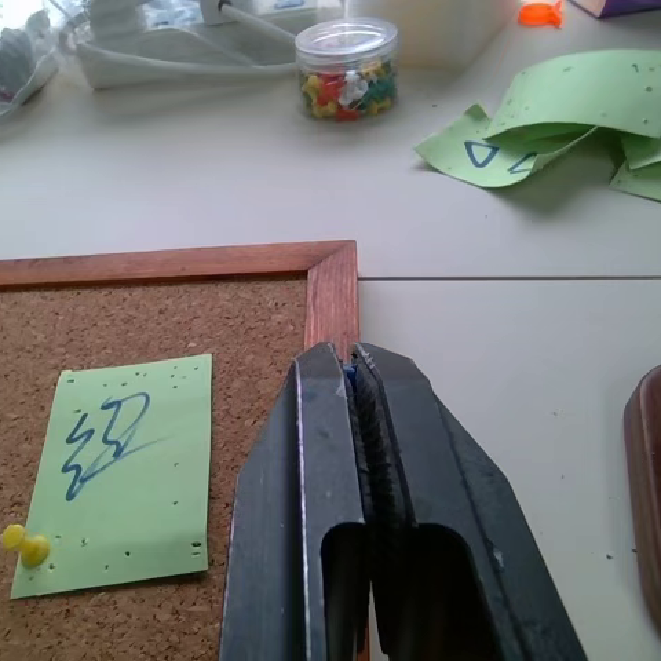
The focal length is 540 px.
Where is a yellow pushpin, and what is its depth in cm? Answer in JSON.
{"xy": [19, 543], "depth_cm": 13.3}
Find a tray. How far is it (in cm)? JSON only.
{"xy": [653, 456], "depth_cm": 13.5}
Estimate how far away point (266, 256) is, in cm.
21.4
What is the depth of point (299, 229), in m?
0.230
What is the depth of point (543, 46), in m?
0.346
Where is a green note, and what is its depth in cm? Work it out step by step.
Position in the image: (116, 475)
Opposite edges: (36, 476), (208, 476)
Span in pixels = 208 - 36 = 172 px
Real span ≈ 5.2 cm
Depth = focal length × real span / span in pixels = 540 × 5.2 / 172 = 16.3 cm
